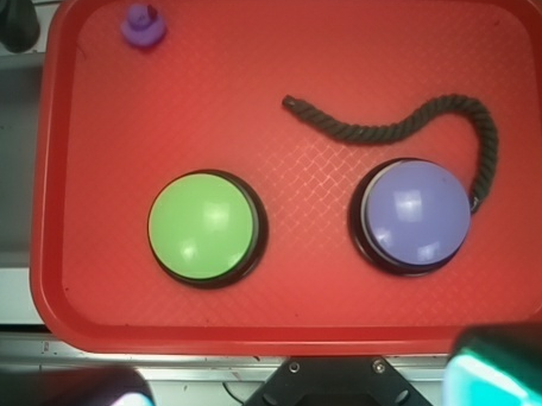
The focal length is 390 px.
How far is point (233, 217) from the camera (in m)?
0.258
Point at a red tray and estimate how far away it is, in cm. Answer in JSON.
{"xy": [301, 313], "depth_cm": 28.7}
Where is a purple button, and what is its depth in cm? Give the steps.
Position in the image: (415, 214)
Edges: (365, 189), (464, 239)
Span in pixels = √((464 - 365)² + (239 - 189)²) = 111 px
Real span ≈ 7.4 cm
Distance from the camera = focal length × real span / span in pixels = 390 × 7.4 / 111 = 26.0 cm
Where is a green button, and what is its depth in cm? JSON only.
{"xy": [203, 227], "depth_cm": 25.6}
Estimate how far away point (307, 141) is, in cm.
29.7
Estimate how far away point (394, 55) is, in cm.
30.5
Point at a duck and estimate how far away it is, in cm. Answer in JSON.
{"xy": [142, 26], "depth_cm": 28.3}
